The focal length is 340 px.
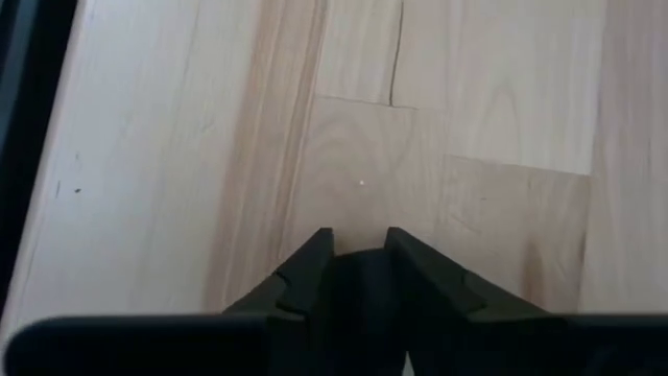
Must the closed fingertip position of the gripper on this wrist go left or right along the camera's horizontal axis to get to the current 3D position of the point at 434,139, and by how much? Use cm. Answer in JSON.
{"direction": "right", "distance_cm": 2.0}

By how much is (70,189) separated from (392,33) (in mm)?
113

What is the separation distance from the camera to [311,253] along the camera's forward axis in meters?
0.09

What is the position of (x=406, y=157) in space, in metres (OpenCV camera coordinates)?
(0.022, -0.009, 0.103)

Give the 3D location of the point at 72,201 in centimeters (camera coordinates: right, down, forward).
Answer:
(-8.2, 0.5, 10.6)

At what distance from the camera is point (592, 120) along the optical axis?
0.10 meters

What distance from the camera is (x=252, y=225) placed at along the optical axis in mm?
101

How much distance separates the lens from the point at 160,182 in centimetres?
10.5

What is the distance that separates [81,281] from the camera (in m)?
0.10

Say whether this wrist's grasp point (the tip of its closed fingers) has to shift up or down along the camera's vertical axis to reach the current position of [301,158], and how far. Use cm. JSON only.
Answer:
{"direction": "up", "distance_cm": 2.7}

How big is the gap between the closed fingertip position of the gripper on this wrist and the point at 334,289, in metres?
0.02

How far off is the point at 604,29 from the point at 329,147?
0.09 m

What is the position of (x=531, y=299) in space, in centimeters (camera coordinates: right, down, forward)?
(5.8, 3.3, 9.9)

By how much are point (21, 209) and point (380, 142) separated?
11.5 centimetres

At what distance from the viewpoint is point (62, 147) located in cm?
10.7

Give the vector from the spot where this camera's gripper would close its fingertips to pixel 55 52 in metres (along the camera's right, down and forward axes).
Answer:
(-0.101, -0.062, 0.001)

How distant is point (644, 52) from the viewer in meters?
0.10

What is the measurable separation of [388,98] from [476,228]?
0.05m

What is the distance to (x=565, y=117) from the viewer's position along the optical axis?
0.334ft

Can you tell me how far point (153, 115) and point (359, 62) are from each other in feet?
0.22

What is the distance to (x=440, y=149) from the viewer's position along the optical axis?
102 mm

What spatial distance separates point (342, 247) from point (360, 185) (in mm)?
19
